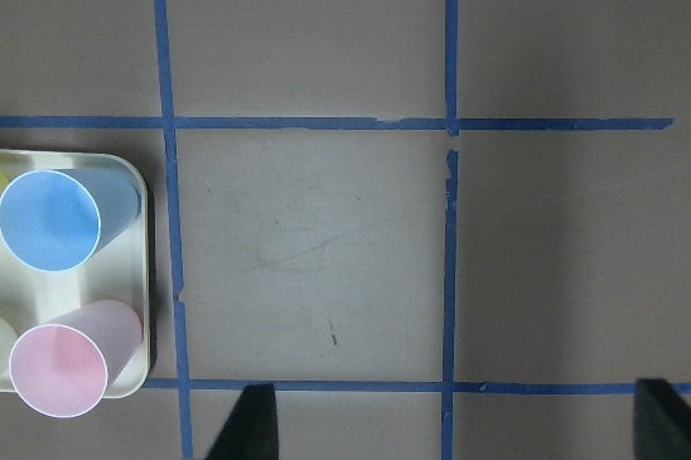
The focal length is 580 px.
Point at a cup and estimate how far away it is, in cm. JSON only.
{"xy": [66, 361], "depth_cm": 49.5}
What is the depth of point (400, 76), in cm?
48.8
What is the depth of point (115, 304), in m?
0.513
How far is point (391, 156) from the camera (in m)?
0.499
